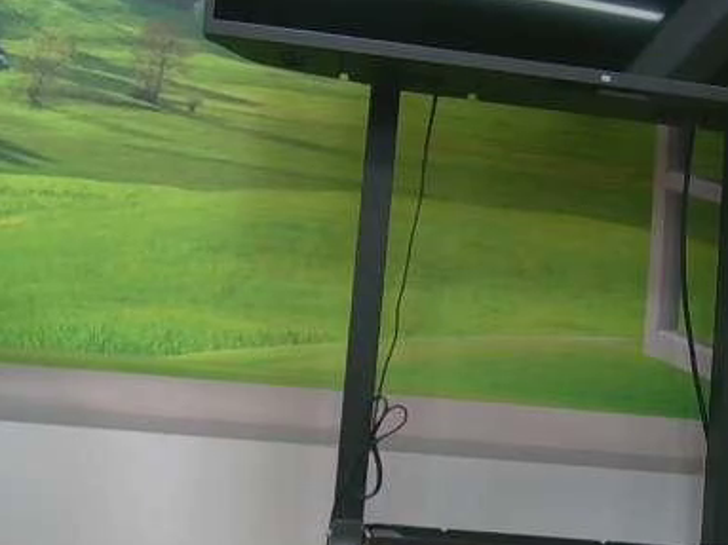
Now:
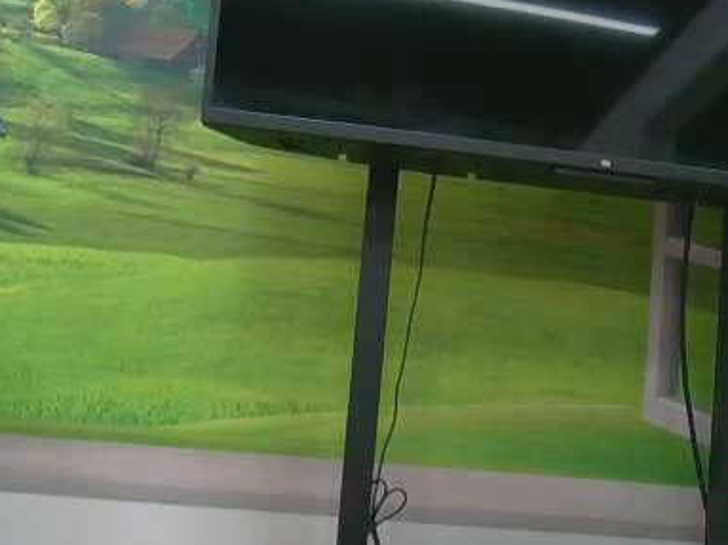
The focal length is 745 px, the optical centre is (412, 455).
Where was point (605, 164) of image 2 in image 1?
[605, 79]
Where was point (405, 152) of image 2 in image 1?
[407, 69]
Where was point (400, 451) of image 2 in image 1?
[400, 380]
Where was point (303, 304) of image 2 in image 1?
[304, 236]
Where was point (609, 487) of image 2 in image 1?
[610, 419]
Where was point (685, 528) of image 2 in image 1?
[686, 461]
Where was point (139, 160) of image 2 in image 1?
[142, 93]
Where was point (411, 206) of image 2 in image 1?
[411, 136]
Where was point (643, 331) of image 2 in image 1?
[644, 264]
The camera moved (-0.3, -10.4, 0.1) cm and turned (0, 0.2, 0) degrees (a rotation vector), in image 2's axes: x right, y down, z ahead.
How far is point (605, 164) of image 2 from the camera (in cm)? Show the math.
Same point in image 1: (605, 79)
Lens distortion: small
Without the rotation = (605, 79) rotated by (0, -0.2, 0) degrees = (602, 79)
Disparity in y = 79 − 164 = -85 px
Pixels from centre = 79 − 455 = -376 px
Depth = (focal length × move down − pixels from centre × move ahead) ÷ disparity = (745 × (-10.4) − (-376) × 0.1) ÷ (-85) = (-7748 − (-37.6)) ÷ (-85) = -7710.4 ÷ (-85) = 90.7 cm
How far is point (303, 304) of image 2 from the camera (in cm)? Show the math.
Same point in image 1: (304, 236)
Lens distortion: small
Without the rotation = (304, 236) rotated by (0, -0.2, 0) degrees = (301, 236)
Disparity in y = 236 − 304 = -68 px
Pixels from centre = 236 − 455 = -219 px
Depth = (focal length × move down − pixels from centre × move ahead) ÷ disparity = (745 × (-10.4) − (-219) × 0.1) ÷ (-68) = (-7748 − (-21.9)) ÷ (-68) = -7726.1 ÷ (-68) = 113.6 cm
